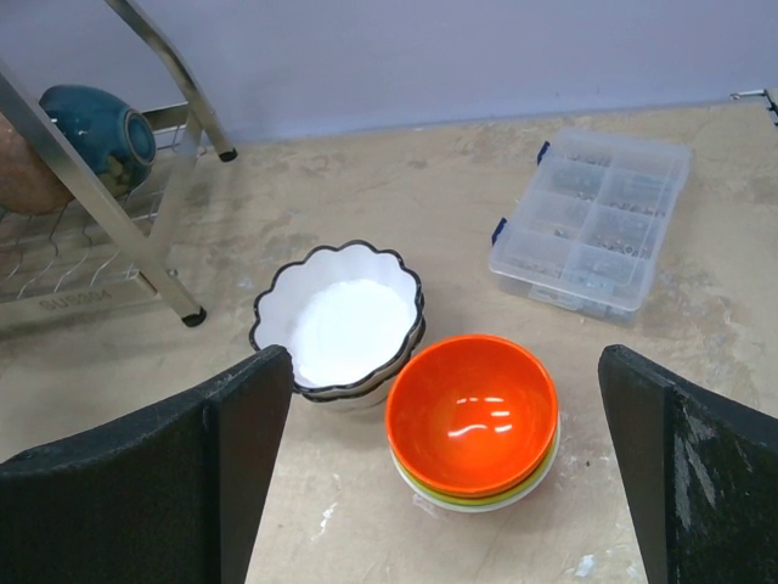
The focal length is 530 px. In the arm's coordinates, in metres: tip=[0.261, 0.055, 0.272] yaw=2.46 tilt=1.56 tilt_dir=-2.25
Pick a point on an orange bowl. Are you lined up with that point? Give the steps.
Orange bowl: at (472, 414)
Where the gripper would land if lowered vertically: (508, 563)
Gap right in the picture ~ -0.016 m
Gap up in the picture ~ 0.088 m
Picture right, in the arm's axes = (cos(yaw), sin(yaw)) = (cos(2.46), sin(2.46)) = (-0.777, 0.630)
Picture up, in the arm's axes = (-sin(yaw), cos(yaw)) = (-0.630, -0.777)
Move = gap right * picture right + gap up * picture up = -0.016 * (-0.777, 0.630) + 0.088 * (-0.630, -0.777) = (-0.043, -0.078) m
Goal = tip + move = (0.261, 0.055) + (-0.043, -0.078) = (0.218, -0.023) m
Length of the move = sqrt((-0.043)**2 + (-0.078)**2) = 0.089 m
Lined up (within 0.02 m)? 0.089 >= 0.02, so no
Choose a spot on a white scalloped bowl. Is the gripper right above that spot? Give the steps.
White scalloped bowl: at (339, 309)
Where the gripper would land if lowered vertically: (508, 563)
Gap right in the picture ~ -0.132 m
Gap up in the picture ~ 0.203 m
Picture right, in the arm's axes = (cos(yaw), sin(yaw)) = (cos(2.46), sin(2.46)) = (-0.777, 0.630)
Picture up, in the arm's axes = (-sin(yaw), cos(yaw)) = (-0.630, -0.777)
Move = gap right * picture right + gap up * picture up = -0.132 * (-0.777, 0.630) + 0.203 * (-0.630, -0.777) = (-0.025, -0.241) m
Goal = tip + move = (0.261, 0.055) + (-0.025, -0.241) = (0.236, -0.186) m
Length of the move = sqrt((-0.025)**2 + (-0.241)**2) = 0.242 m
Lined up (within 0.02 m)? 0.242 >= 0.02, so no
